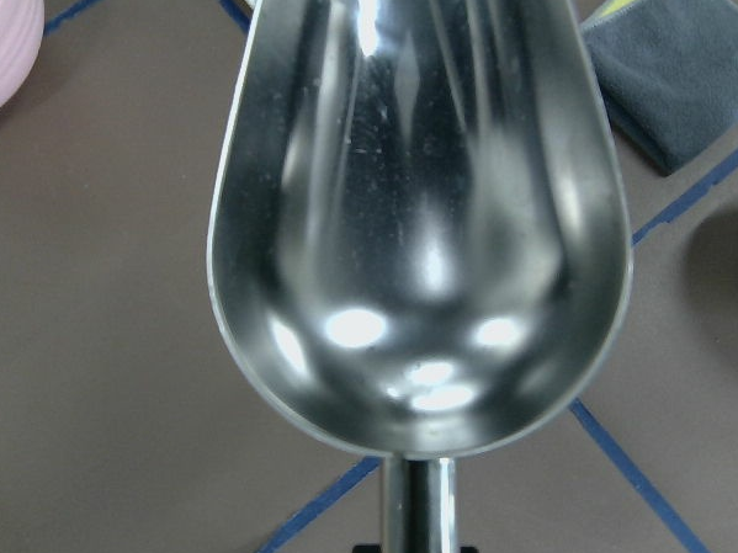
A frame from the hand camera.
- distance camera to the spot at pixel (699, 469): 14.1 inches
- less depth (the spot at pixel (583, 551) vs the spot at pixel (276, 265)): The spot at pixel (276, 265)
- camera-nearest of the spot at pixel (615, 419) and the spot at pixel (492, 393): The spot at pixel (492, 393)
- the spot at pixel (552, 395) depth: 5.8 inches
